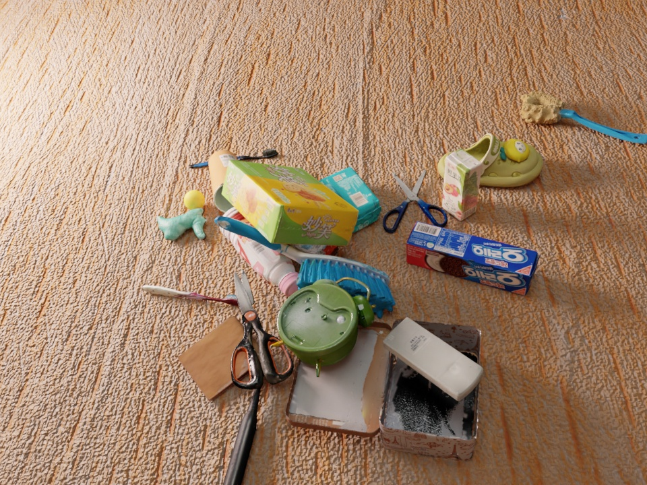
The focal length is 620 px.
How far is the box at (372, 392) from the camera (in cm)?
88.2
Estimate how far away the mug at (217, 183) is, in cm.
120.6
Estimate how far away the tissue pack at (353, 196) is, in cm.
114.5
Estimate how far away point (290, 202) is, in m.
1.034
